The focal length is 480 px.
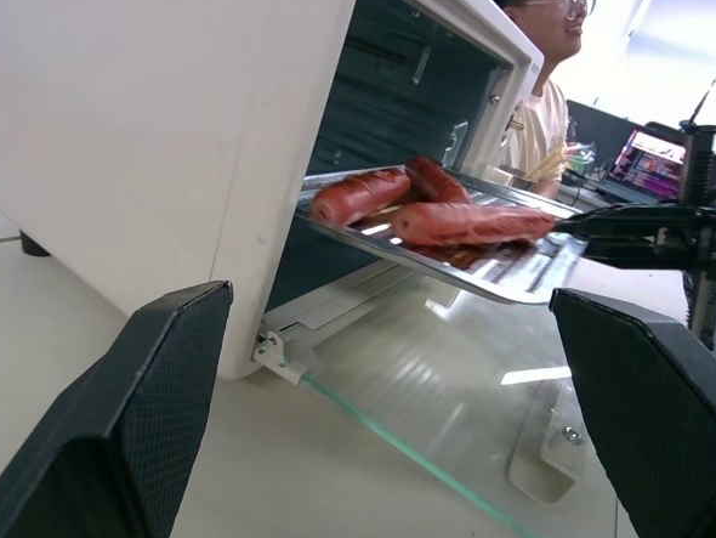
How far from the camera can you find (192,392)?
79 mm

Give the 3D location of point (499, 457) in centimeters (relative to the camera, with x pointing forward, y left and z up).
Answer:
(23.8, -7.1, -9.4)

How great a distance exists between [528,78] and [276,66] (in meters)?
0.296

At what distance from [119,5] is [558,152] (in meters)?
0.974

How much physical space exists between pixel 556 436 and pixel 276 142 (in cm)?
19.7

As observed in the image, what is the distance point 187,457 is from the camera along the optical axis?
7.7 centimetres

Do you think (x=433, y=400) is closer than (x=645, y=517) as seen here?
No

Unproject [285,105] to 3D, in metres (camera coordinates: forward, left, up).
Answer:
(0.152, 0.023, 0.052)

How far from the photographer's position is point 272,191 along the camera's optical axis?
0.163 metres

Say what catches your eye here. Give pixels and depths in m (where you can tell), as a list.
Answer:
- door [455, 389]: 0.281 m
- person [540, 84]
- tray [505, 275]: 0.216 m

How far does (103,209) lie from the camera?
0.208 meters

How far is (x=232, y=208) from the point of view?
0.172m

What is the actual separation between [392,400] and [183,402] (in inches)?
7.57

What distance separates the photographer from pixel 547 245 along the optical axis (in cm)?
26.6

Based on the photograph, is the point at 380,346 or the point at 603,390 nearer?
the point at 603,390

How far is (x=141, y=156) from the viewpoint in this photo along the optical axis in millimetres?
188

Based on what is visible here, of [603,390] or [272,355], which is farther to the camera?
[272,355]

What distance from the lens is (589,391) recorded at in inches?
3.43
